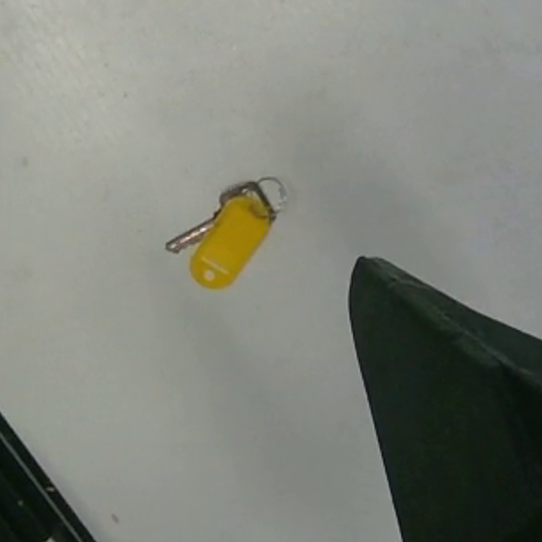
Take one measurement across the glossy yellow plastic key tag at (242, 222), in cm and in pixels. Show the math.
Real size ≈ 5.7 cm
Opposite edges: (191, 270), (281, 186)
Apparent size = √((281 - 191)² + (270 - 186)²) = 123 px
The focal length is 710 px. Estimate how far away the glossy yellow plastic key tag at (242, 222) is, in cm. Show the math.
Depth = focal length × real size / apparent size = 710 × 5.7 / 123 = 32.9 cm
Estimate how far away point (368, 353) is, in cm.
13.6
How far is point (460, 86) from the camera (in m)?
0.292
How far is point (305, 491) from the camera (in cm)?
34.4
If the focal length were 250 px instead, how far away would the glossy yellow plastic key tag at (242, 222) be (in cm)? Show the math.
Depth = focal length × real size / apparent size = 250 × 5.7 / 123 = 11.6 cm
